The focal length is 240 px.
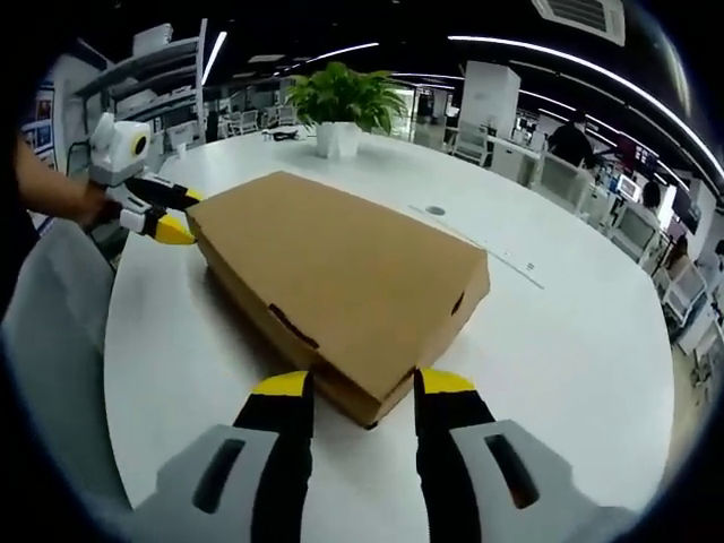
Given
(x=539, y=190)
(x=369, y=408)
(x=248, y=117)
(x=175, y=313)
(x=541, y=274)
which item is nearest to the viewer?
(x=369, y=408)

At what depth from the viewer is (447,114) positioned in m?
4.625

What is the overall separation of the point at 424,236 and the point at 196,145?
2526mm

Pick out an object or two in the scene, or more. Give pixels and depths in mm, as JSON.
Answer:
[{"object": "shoe box", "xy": [341, 273], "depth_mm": 151}]

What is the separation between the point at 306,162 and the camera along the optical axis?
0.688 meters

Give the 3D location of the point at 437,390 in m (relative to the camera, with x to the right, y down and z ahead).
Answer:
(0.031, 0.050, 0.086)

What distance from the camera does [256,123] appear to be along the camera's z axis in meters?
4.383

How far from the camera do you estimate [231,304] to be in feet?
0.797

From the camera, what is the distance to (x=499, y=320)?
0.244 meters

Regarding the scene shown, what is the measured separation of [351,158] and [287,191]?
0.559 metres

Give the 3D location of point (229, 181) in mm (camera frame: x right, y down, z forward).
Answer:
(-380, -247, 570)

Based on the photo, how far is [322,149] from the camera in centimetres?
71.7

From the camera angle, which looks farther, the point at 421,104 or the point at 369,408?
the point at 421,104

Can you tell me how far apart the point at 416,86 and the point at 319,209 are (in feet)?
22.470

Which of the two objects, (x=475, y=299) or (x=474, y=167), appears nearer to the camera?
(x=475, y=299)

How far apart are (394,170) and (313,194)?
1.580 feet

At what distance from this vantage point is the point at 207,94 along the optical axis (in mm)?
4087

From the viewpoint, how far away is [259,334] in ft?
0.714
